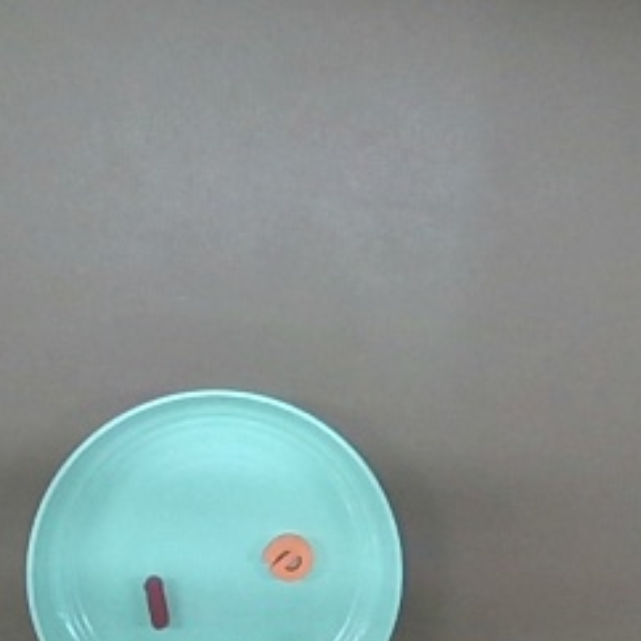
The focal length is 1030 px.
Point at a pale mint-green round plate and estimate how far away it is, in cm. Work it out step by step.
Location: (181, 491)
Opposite edges: (27, 574), (401, 574)
Size in pixels = 401 - 27 = 374 px
True size ≈ 19.8 cm
Depth = focal length × true size / size in pixels = 1030 × 19.8 / 374 = 54.5 cm
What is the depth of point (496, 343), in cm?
57.1
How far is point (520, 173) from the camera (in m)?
0.57
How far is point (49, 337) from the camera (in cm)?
55.4
